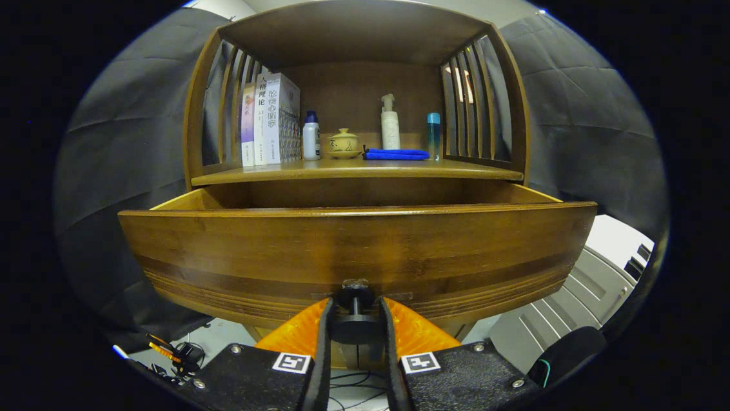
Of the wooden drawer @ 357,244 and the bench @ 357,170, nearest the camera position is the wooden drawer.
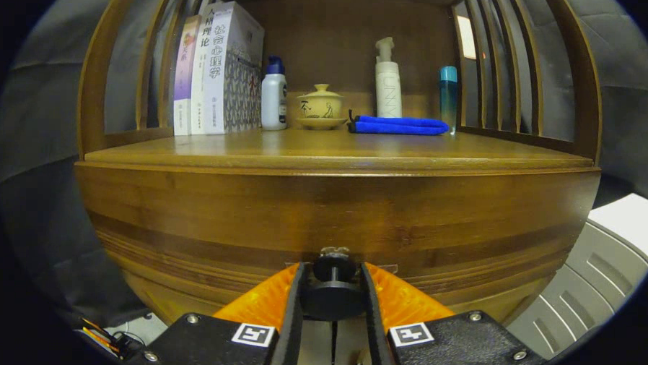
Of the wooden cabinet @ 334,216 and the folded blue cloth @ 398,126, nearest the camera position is the wooden cabinet.
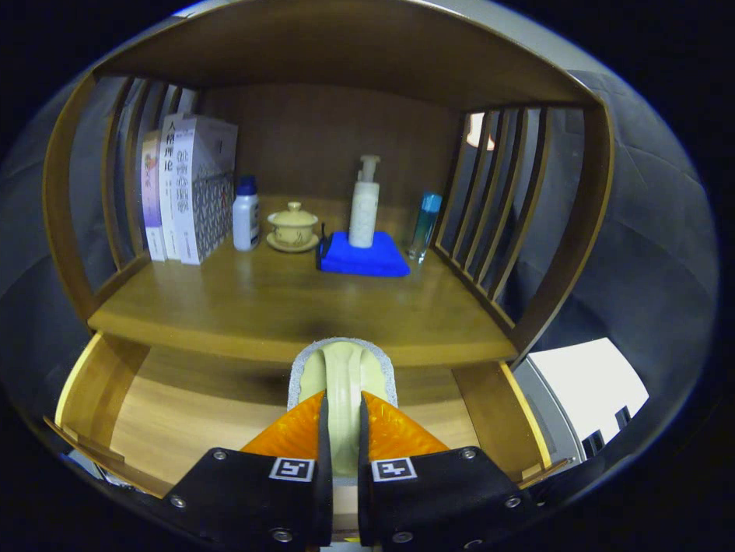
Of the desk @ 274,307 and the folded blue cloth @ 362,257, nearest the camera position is the desk.
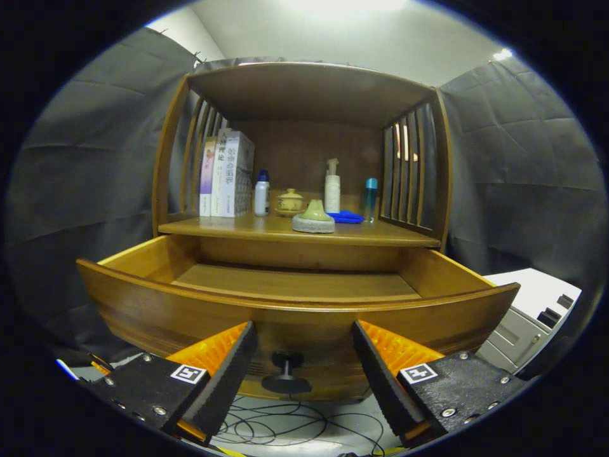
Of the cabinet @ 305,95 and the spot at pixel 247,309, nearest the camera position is the spot at pixel 247,309.
